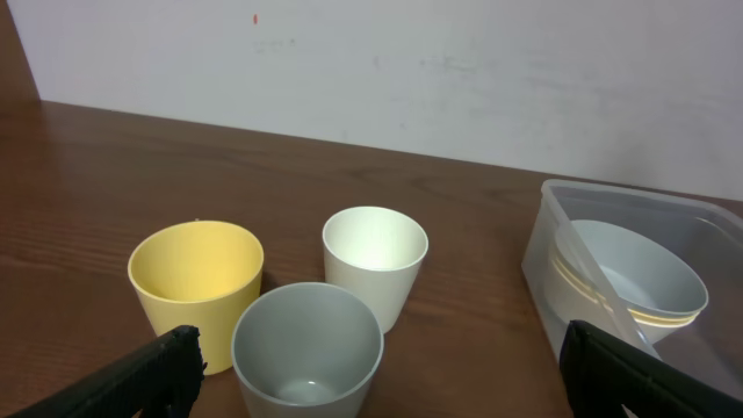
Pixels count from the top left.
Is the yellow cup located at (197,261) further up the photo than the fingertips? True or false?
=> true
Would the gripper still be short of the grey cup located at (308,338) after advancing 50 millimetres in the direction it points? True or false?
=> true
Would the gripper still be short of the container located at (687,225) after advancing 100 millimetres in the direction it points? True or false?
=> true
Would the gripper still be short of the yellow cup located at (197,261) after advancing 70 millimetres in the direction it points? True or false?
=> true
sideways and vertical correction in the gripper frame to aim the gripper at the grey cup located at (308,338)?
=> 42 millimetres to the left / 108 millimetres down
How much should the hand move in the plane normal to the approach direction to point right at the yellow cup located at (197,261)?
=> 127 millimetres to the left / 80 millimetres down
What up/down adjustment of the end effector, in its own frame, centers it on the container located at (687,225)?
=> 99 millimetres down
